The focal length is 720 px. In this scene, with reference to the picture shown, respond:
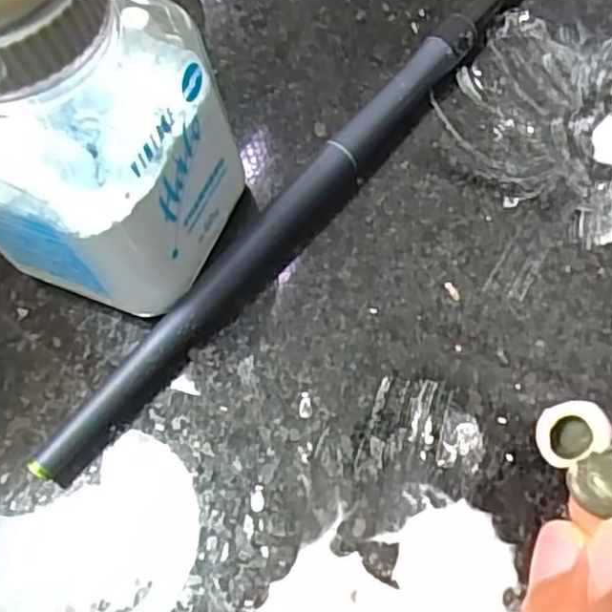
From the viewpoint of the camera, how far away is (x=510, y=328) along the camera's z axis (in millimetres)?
137

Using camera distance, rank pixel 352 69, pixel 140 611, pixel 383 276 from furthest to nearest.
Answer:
pixel 352 69 > pixel 383 276 > pixel 140 611

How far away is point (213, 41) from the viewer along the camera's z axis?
0.177 metres

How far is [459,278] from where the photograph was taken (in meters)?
0.143

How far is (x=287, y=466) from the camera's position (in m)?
0.131

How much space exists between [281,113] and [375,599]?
10.5cm

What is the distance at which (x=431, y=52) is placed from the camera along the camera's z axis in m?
0.156

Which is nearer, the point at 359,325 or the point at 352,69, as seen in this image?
the point at 359,325

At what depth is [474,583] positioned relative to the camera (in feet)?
0.392

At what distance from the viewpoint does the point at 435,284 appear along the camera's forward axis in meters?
0.143

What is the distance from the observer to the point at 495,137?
15.6 centimetres

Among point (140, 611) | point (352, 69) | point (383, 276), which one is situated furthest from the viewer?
point (352, 69)

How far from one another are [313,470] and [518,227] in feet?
0.211

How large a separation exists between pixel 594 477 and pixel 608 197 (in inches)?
2.76

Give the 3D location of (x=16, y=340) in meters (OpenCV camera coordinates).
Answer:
(-0.058, 0.007, 0.148)

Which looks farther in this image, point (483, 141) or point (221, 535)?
point (483, 141)

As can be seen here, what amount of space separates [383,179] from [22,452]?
0.295 feet

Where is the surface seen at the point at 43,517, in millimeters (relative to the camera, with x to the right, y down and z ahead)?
(-47, 38, 133)

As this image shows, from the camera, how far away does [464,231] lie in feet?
0.482

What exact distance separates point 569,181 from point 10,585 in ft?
0.432

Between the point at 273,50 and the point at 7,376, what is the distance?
9.6cm

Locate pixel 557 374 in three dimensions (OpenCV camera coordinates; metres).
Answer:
(0.047, 0.013, 0.132)

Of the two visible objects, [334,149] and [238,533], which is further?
[334,149]
